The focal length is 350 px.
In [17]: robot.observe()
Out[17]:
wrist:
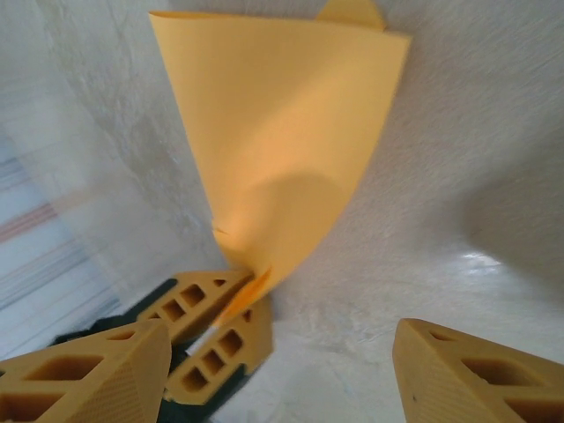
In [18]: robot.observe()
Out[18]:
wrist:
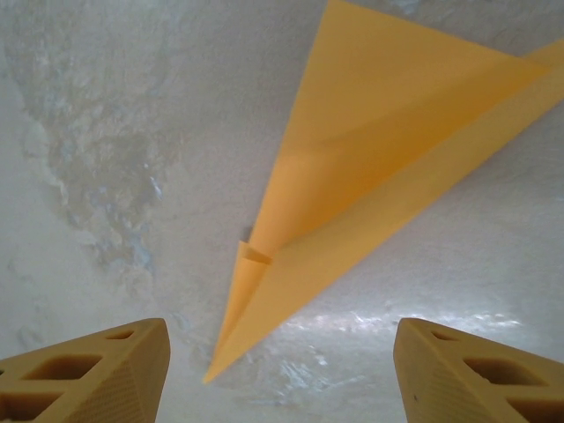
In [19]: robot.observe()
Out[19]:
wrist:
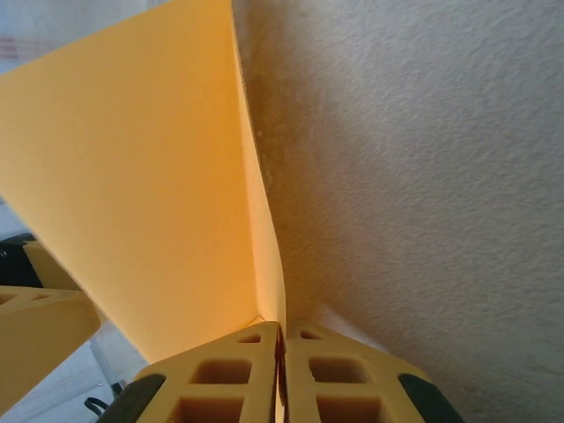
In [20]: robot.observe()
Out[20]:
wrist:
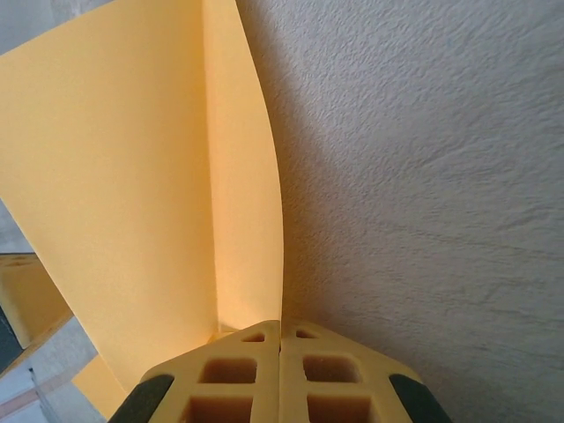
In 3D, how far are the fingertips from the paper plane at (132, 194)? 6.7 cm.
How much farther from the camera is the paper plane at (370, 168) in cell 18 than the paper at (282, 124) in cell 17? 2.3 cm.
